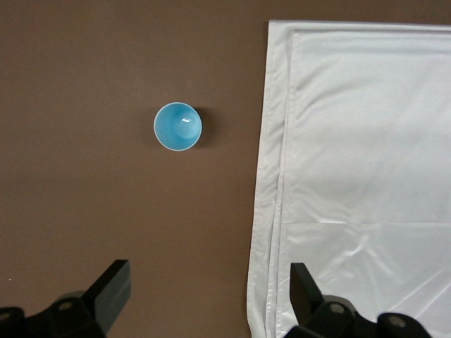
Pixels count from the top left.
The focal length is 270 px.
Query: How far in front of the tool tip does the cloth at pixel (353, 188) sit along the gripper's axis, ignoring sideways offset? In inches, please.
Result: About 14.2 inches
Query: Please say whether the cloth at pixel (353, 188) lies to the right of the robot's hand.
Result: Yes
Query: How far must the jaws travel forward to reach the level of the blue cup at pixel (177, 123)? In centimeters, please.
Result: About 35.7 centimeters
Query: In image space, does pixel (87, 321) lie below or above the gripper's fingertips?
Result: Below
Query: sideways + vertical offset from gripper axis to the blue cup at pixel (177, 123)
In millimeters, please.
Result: Left: 83 millimeters and up: 122 millimeters
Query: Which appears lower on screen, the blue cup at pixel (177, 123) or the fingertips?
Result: The fingertips
